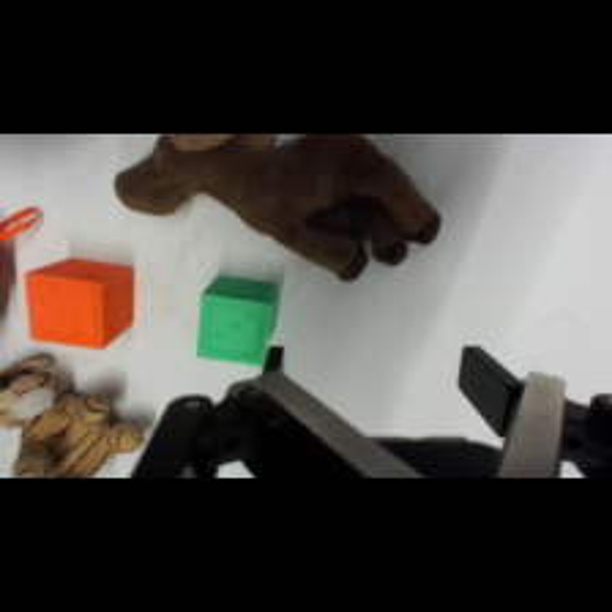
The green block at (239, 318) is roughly 0.053 metres across.
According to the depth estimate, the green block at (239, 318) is 0.257 metres from the camera.
